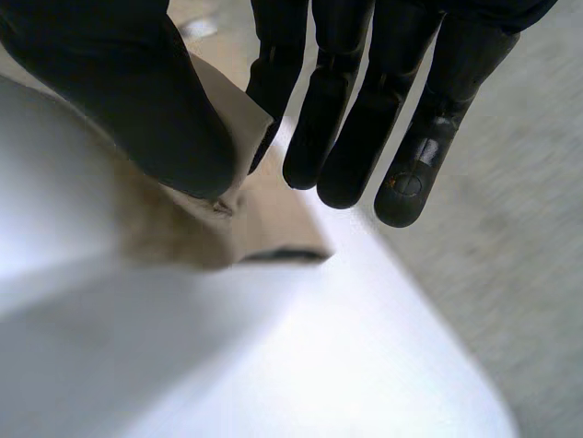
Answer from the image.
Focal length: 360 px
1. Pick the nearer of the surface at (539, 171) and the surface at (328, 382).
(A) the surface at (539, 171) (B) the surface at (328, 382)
(B) the surface at (328, 382)
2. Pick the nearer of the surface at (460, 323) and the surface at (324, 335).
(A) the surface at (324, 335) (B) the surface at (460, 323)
(A) the surface at (324, 335)
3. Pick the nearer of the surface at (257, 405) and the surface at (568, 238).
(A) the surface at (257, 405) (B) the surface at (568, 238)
(A) the surface at (257, 405)
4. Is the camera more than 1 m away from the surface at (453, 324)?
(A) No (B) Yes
(A) No
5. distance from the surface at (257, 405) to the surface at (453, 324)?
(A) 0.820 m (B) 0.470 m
(B) 0.470 m
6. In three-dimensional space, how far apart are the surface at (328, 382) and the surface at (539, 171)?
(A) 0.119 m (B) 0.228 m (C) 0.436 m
(C) 0.436 m
